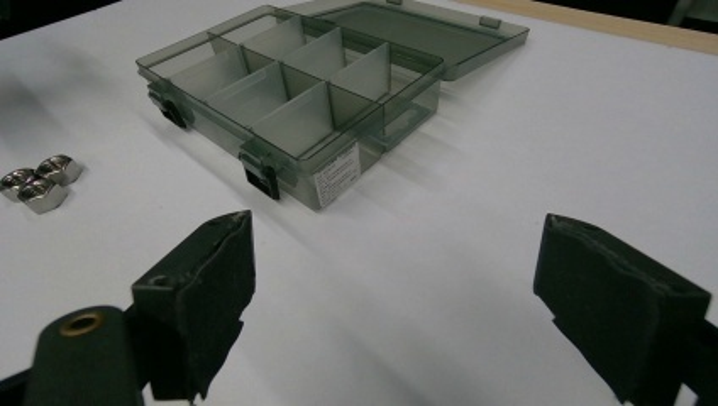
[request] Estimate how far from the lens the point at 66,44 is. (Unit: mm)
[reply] 437 mm
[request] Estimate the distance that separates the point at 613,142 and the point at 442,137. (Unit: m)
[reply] 0.106 m
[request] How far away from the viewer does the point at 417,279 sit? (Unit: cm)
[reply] 18.1 cm
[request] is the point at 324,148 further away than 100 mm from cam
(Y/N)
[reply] Y
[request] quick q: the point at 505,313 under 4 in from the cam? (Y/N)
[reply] N
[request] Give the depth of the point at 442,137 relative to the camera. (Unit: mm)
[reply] 250 mm
